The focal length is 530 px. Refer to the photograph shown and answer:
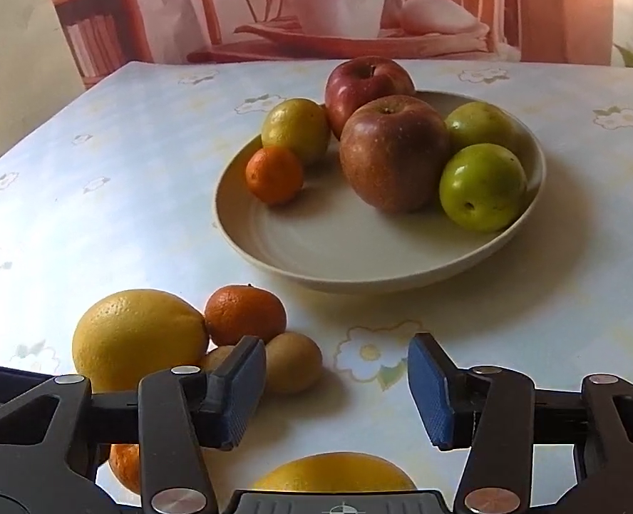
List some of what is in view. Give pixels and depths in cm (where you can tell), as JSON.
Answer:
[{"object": "beige plate", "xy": [333, 265]}, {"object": "big yellow citrus", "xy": [137, 340], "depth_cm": 20.7}]

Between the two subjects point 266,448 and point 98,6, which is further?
point 98,6

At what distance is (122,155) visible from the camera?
1.472ft

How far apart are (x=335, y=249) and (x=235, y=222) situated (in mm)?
62

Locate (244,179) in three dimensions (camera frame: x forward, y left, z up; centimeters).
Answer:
(33.9, 4.6, 5.0)

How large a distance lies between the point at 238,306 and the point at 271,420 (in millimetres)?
52

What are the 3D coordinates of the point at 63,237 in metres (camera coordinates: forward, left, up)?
(0.368, 0.190, 0.012)

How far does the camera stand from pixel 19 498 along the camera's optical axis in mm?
54

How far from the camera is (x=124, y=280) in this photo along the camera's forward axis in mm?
315

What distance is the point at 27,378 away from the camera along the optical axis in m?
0.18

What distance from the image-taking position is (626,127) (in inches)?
12.96

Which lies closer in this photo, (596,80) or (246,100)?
(596,80)

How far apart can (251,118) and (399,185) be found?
0.715 ft

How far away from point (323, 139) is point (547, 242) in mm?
155

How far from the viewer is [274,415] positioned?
22.5 cm

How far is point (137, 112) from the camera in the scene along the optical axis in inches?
20.37

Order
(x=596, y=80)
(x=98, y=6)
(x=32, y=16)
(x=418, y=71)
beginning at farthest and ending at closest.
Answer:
(x=32, y=16) → (x=98, y=6) → (x=418, y=71) → (x=596, y=80)

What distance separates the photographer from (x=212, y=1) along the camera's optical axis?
2.165ft
